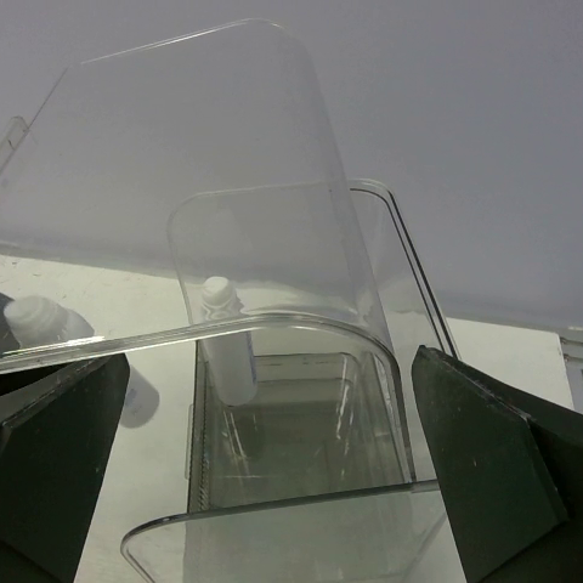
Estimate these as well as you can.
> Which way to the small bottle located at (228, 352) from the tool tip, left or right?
left
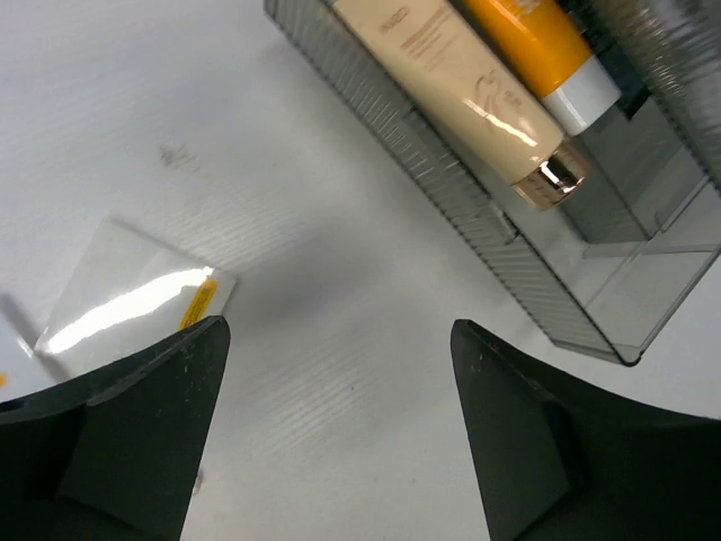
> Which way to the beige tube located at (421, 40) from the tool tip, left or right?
right
